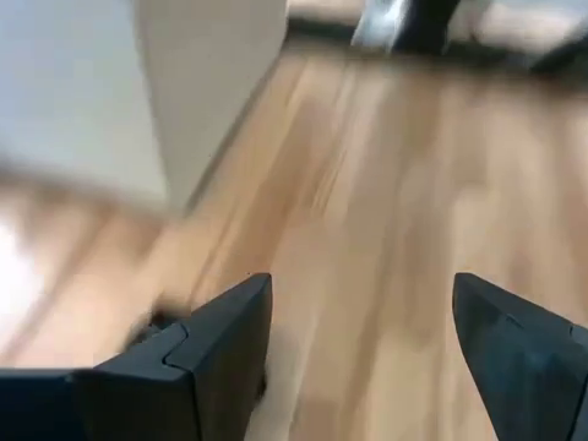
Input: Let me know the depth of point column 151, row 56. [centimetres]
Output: ~22.0 centimetres
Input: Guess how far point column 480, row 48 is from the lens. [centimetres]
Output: ~46.5 centimetres
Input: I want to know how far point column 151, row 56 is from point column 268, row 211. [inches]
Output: ~6.1 inches
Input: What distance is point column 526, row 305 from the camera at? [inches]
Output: ~3.1 inches
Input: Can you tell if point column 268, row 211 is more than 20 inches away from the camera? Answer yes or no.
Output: no
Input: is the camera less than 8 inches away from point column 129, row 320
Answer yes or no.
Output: no
